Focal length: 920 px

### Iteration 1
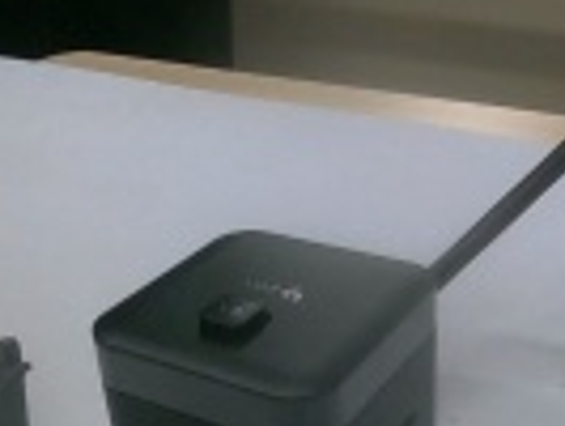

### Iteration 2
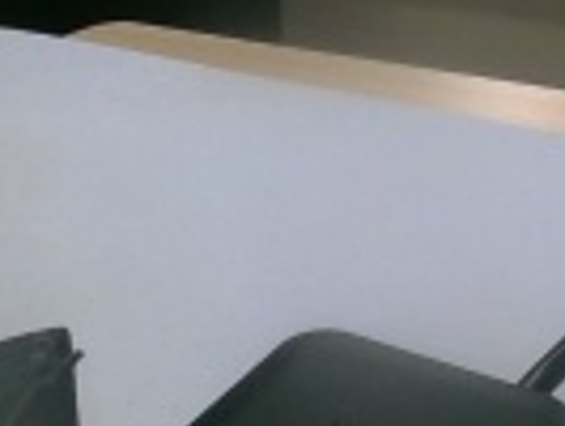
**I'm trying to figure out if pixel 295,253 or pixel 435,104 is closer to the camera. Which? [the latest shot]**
pixel 295,253

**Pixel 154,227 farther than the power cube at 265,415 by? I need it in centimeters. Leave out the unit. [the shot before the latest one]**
20.6

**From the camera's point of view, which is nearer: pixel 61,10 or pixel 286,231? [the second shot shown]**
pixel 286,231

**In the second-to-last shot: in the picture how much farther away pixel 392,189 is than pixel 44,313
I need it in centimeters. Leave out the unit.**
7.4

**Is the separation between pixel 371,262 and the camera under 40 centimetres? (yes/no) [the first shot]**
Yes

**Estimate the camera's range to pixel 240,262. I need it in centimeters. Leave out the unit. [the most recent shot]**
32.0

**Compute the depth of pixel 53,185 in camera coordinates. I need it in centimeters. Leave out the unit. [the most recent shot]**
39.0

